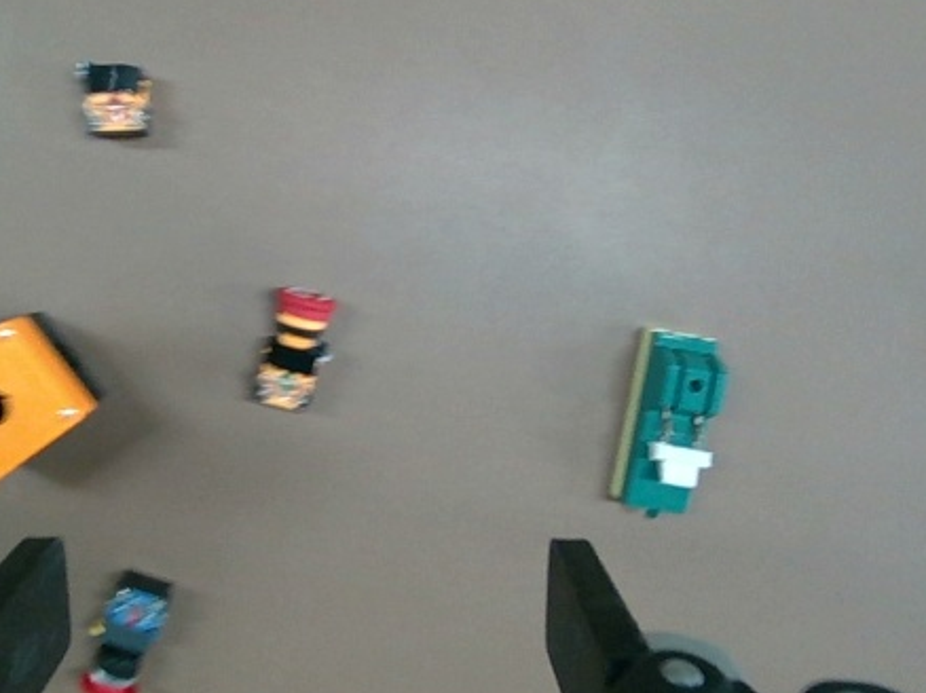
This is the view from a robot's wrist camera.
please estimate depth for the load switch
Tell me briefly. Approximately 0.531m.
The load switch — how long is it? Tell me briefly. around 0.122m
Could you tell me the width of the load switch? Tell me briefly. Approximately 0.051m.
